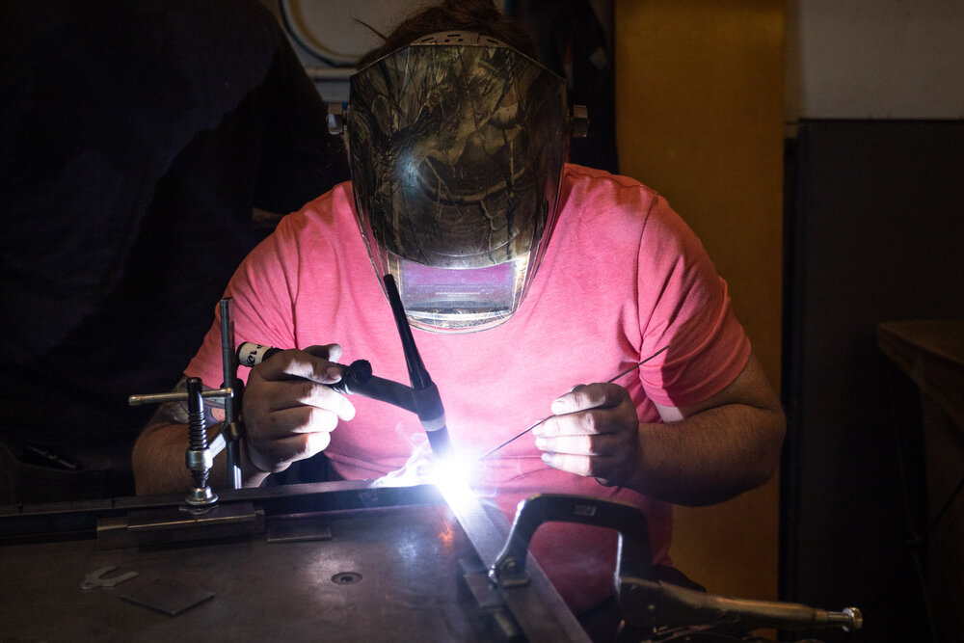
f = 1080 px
In terms of depth, which comes first from the camera: the pink t-shirt @ (514, 361) or the tig torch @ (382, 387)? Reply in plain English.
Answer:
Should be the tig torch.
What's the distance from my viewpoint to the spot at (153, 324)? A rough figure will do. Reply in plain English.
Answer:
Close to 1.5 m.
what is distance between the tig torch @ (382, 387) and the pink t-shirt @ (514, 361)
A rough figure will do. Reply in plain English.
Answer:
I'd say 0.3 m.
Depth estimate for the spot at (128, 382), please. A rough figure will do. Reply in plain English.
Answer:
It's 1.5 m away.
what is distance between the spot at (128, 382) and the spot at (153, 324)
A rough figure will do. Reply in plain English.
Answer:
~0.1 m
